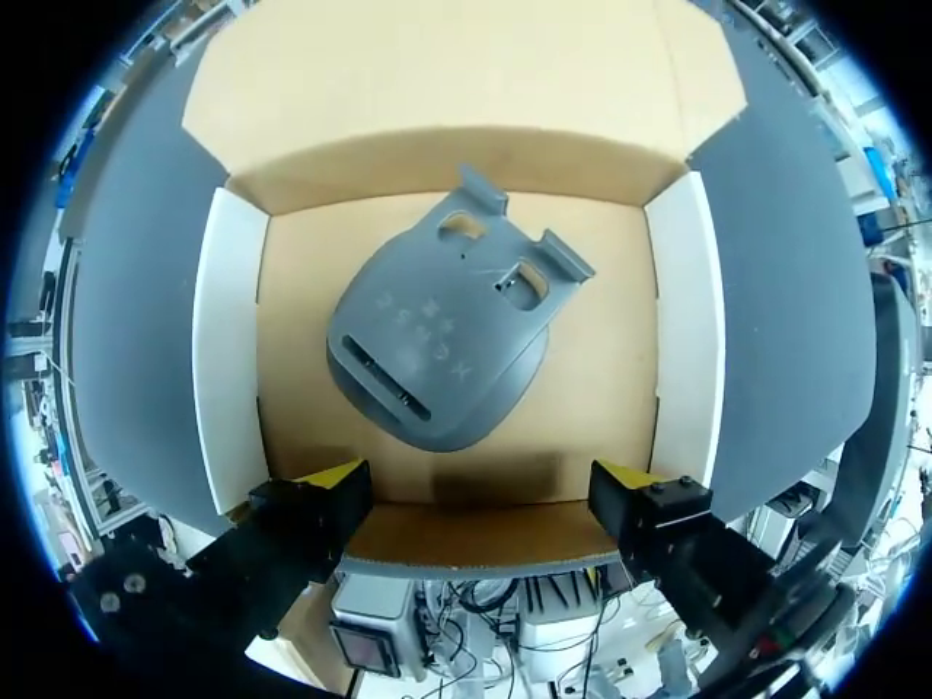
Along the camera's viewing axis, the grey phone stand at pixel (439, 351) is 104 millimetres out.
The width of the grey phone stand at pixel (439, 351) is 76 millimetres.
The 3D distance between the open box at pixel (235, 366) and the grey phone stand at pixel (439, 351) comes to 98 millimetres.
